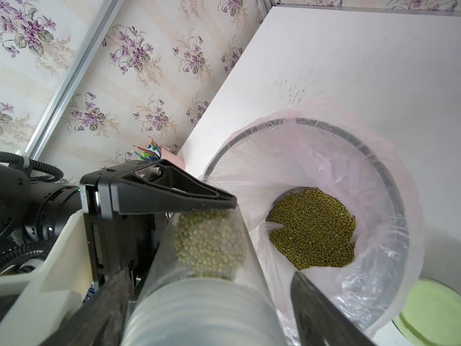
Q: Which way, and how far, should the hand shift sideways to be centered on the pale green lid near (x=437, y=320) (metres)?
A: Approximately 0.285 m to the right.
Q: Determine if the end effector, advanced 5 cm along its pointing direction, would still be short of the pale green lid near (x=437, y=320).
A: yes
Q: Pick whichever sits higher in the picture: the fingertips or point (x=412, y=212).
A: In the picture, point (x=412, y=212) appears higher than the fingertips.
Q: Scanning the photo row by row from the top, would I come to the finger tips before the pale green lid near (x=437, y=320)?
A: Yes.
